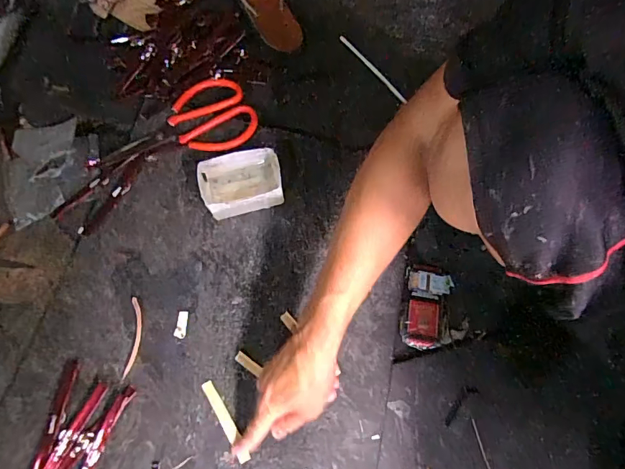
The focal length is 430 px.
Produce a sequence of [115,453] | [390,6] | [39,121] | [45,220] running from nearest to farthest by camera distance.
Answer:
[115,453] < [45,220] < [39,121] < [390,6]

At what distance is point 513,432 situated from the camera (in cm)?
49.9

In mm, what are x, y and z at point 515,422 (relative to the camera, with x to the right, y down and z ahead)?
(247, 229, 502)

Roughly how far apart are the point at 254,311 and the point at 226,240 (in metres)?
0.100

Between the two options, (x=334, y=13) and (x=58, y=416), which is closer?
(x=58, y=416)

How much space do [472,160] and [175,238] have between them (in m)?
0.428

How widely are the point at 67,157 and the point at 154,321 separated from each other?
0.260m

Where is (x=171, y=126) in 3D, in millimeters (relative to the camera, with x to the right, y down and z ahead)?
(-192, -148, 600)

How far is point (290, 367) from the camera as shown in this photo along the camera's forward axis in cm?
42.8

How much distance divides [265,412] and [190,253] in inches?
8.78

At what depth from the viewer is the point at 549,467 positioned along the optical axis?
0.483m

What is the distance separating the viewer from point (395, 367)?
0.529m

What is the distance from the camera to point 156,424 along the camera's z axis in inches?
19.71

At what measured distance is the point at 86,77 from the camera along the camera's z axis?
2.180 feet

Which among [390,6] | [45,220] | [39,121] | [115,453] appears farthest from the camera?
[390,6]

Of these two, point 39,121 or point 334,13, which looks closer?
point 39,121

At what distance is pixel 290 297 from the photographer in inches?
21.47

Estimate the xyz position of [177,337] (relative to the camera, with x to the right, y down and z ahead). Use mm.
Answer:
(-164, 126, 533)

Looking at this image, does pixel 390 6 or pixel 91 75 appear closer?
pixel 91 75

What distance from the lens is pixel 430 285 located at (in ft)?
1.881

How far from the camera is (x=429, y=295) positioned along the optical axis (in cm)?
56.9

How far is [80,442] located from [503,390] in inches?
19.42

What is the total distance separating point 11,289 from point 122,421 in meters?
0.219
